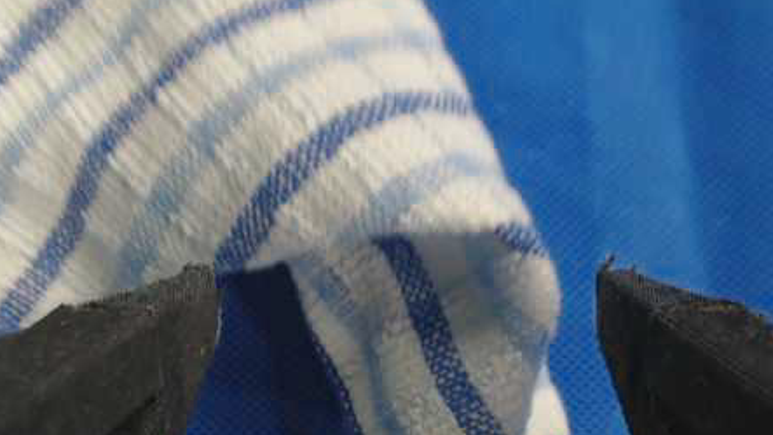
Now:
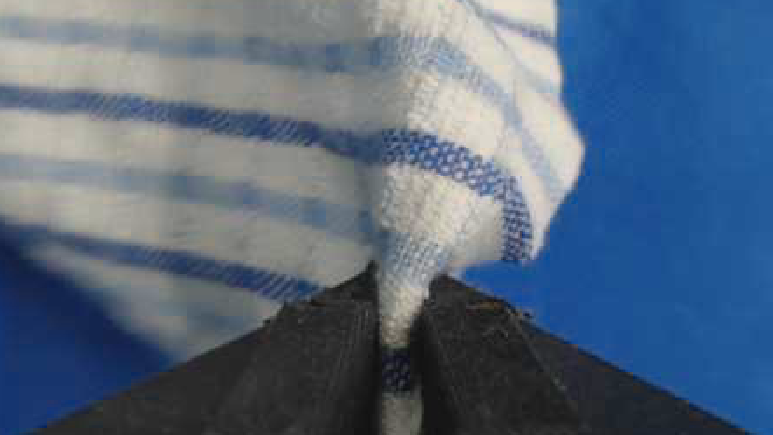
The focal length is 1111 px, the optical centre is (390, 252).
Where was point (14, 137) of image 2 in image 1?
out of view
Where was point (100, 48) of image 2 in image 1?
out of view
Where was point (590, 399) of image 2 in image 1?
on the gripper
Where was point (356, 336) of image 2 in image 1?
on the gripper
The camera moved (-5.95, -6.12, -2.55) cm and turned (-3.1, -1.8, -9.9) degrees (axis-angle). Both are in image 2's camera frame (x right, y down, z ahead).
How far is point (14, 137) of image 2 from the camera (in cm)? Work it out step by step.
Match in image 1: out of view, so can't triangulate
Depth by eye: about 20.7 cm
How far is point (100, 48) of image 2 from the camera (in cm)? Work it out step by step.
Match in image 1: out of view, so can't triangulate
Depth by eye: about 20.4 cm
